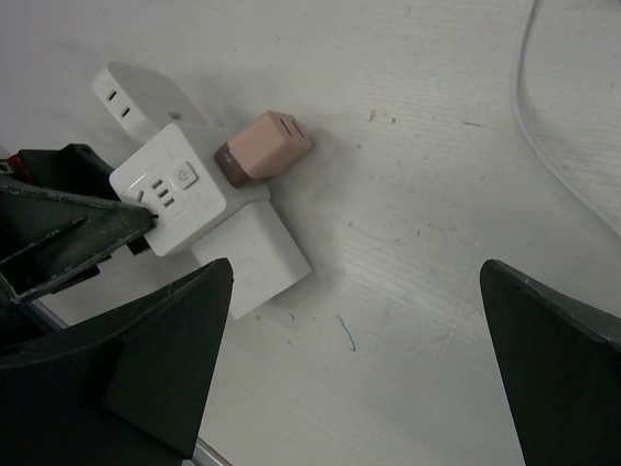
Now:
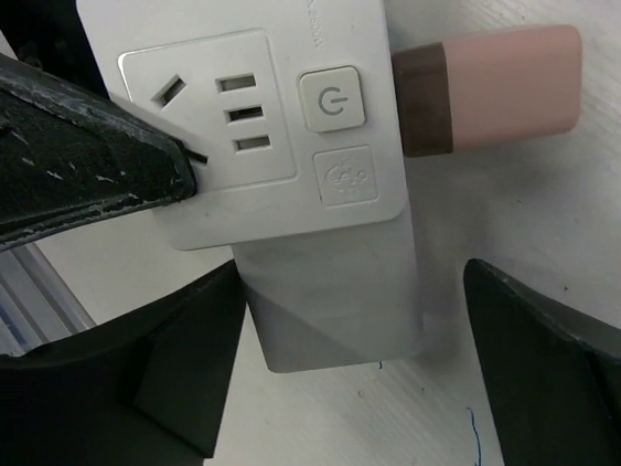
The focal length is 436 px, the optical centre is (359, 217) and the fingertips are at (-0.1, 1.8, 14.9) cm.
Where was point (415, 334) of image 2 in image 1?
[290, 269]
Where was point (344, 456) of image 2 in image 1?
[293, 390]
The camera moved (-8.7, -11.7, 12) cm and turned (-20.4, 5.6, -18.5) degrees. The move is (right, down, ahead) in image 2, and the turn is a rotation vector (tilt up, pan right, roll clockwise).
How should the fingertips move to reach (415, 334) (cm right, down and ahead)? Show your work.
Same point in image 1: (290, 269)
Lens distortion: small
Corrected for the turn = (290, 269) rotated by (20.4, -5.6, 18.5) degrees = (255, 80)
Shift in y = 80 − 334 = -254 px
Pixels from centre = 80 − 217 = -137 px
Depth = (focal length × move down − pixels from centre × move ahead) / shift = (436 × (-11.7) − (-137) × 12) / (-254) = (-5101.2 − (-1644)) / (-254) = -3457.2 / (-254) = 13.6 cm
Right of the camera = (x − centre x) × depth / focal length = (415 − 359) × 13.6 / 436 = 1.7 cm
Down from the camera = (y − centre y) × depth / focal length = (334 − 217) × 13.6 / 436 = 3.6 cm
From the fingertips = (right, down, depth) − fingertips = (1.7, 3.6, 13.6) − (-0.1, 1.8, 14.9) = (1.8, 1.8, -1.3) cm
Between the fingers? yes
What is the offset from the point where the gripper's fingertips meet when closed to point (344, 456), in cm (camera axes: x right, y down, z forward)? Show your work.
Same point in image 1: (293, 390)
Lens distortion: small
Corrected for the turn = (293, 390) rotated by (20.4, -5.6, 18.5) degrees = (229, 196)
Shift in y = 196 − 456 = -260 px
Pixels from centre = 196 − 217 = -21 px
Depth = (focal length × move down − pixels from centre × move ahead) / shift = (436 × (-11.7) − (-21) × 12) / (-260) = (-5101.2 − (-252)) / (-260) = -4849.2 / (-260) = 18.7 cm
Right of the camera ≈ -0.7 cm
Down from the camera ≈ 10.4 cm
From the fingertips = (right, down, depth) − fingertips = (-0.7, 10.4, 18.7) − (-0.1, 1.8, 14.9) = (-0.6, 8.6, 3.8) cm
Between the fingers? no
